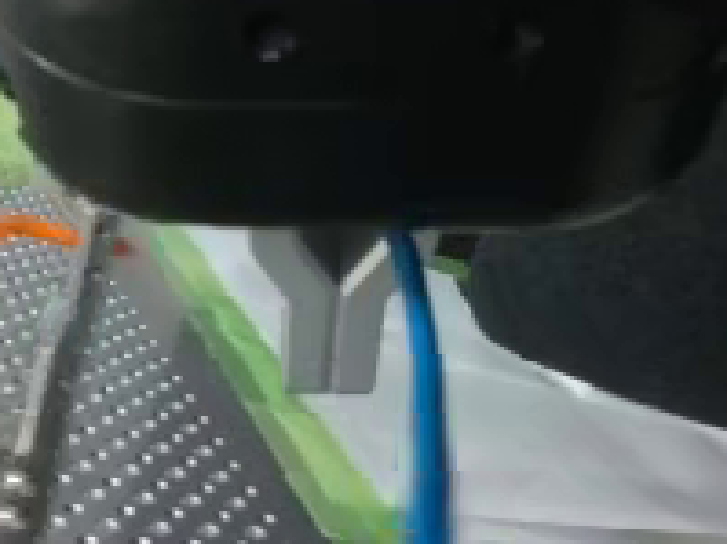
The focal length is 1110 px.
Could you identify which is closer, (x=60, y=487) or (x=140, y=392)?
(x=60, y=487)

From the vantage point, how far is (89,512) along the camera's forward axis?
394mm

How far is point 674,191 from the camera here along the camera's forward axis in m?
0.809

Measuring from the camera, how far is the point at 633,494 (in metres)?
0.612

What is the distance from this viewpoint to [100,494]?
0.410 meters

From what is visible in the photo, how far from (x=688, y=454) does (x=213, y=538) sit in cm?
41.4

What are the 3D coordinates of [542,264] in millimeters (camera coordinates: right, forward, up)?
(136, 867, 5)

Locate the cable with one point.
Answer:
[418, 487]

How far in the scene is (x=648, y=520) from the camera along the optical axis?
575mm

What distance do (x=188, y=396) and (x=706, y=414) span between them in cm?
43.8

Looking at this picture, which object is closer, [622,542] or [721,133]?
[622,542]

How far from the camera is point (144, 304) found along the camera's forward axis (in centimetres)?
61.4

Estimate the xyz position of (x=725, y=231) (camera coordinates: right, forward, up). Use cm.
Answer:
(24.7, 79.8, 2.7)

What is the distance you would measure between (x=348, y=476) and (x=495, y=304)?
0.417 m

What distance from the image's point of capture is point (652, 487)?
636 mm

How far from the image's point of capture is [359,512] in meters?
0.467

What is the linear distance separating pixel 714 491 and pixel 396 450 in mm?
229

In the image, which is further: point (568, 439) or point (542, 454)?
point (568, 439)
